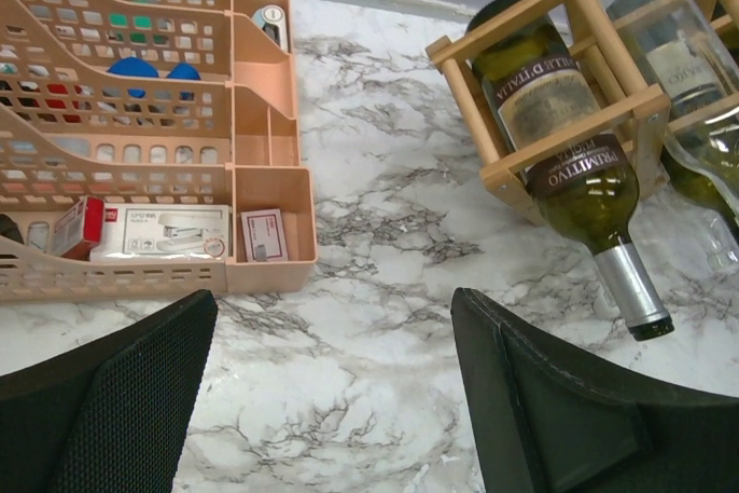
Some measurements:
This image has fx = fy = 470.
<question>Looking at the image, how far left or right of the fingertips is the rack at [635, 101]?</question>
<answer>189mm to the right</answer>
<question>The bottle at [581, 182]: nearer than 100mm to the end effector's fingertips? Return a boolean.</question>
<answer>False</answer>
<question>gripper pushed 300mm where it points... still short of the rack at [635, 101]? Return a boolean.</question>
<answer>False</answer>
